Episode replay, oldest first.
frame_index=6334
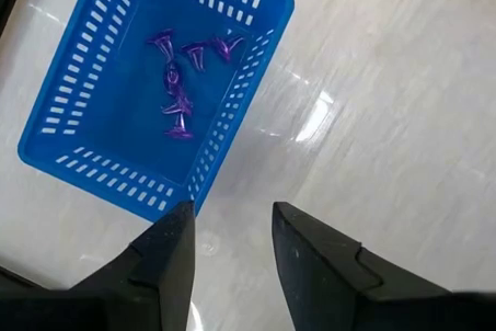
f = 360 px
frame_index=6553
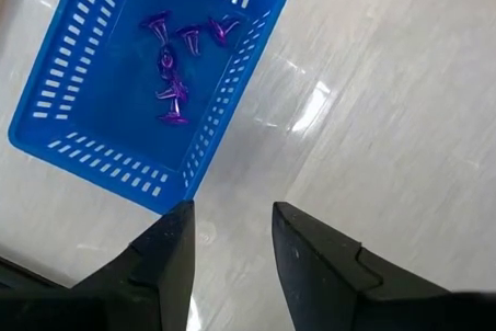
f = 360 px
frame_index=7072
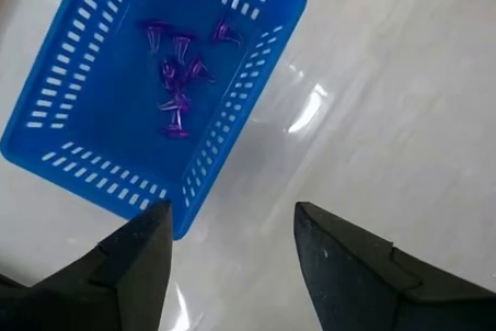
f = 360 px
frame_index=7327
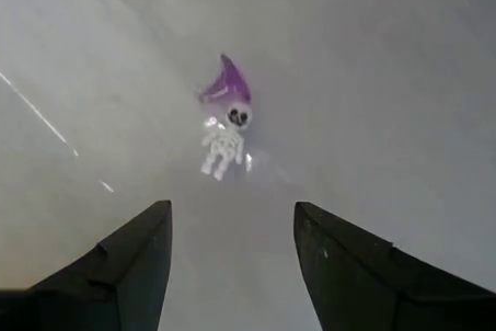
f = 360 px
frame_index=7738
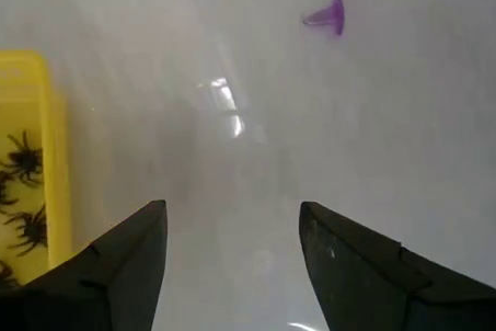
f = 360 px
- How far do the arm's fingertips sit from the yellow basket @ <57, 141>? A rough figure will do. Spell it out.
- Ninety-six millimetres.
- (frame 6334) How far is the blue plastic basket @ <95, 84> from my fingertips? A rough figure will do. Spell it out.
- One hundred seventy-six millimetres.
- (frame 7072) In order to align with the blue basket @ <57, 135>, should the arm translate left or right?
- Left.
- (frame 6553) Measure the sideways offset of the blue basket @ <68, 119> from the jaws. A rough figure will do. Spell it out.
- Left one hundred four millimetres.
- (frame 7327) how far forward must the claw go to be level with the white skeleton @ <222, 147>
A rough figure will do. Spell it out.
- Fifty-one millimetres.
